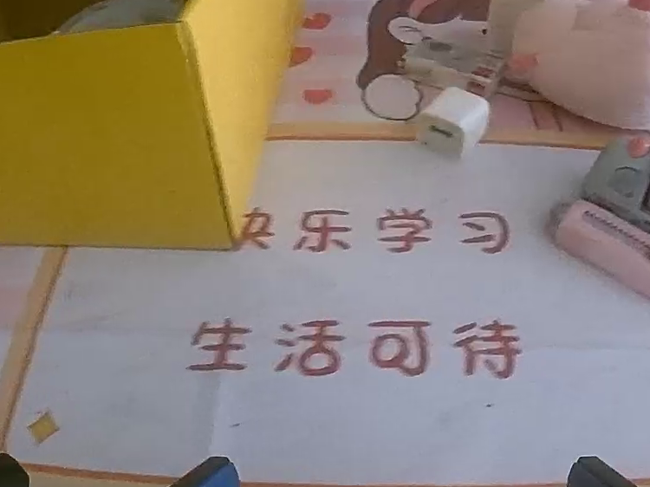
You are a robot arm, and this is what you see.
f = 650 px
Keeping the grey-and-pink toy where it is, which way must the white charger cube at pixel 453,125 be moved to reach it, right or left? right
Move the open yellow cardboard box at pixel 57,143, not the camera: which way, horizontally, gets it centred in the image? right
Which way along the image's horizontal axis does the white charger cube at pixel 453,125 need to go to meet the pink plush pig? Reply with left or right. right
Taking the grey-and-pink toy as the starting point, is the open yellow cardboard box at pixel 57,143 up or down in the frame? up
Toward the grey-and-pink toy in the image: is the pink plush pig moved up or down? down
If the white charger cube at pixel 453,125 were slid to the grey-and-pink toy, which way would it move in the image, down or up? down
